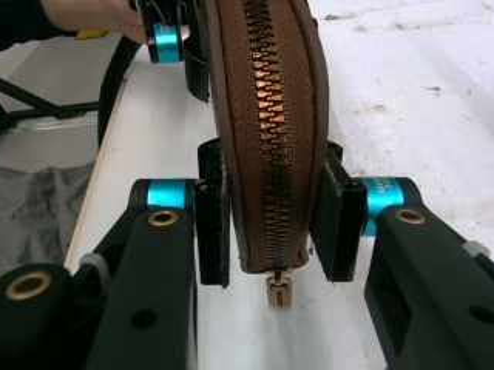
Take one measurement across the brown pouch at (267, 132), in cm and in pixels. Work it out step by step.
Physical span ≈ 2.9 cm
Endpoints: (221, 138), (327, 126)
Apparent span = √((327 − 221)² + (138 − 126)²) = 107 px
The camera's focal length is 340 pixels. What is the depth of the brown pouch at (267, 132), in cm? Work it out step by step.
Depth = focal length × physical span / apparent span = 340 × 2.9 / 107 = 9.2 cm
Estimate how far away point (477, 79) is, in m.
0.26
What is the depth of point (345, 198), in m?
0.08
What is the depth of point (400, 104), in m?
0.25
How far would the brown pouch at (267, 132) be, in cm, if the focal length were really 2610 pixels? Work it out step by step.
Depth = focal length × physical span / apparent span = 2610 × 2.9 / 107 = 70.7 cm
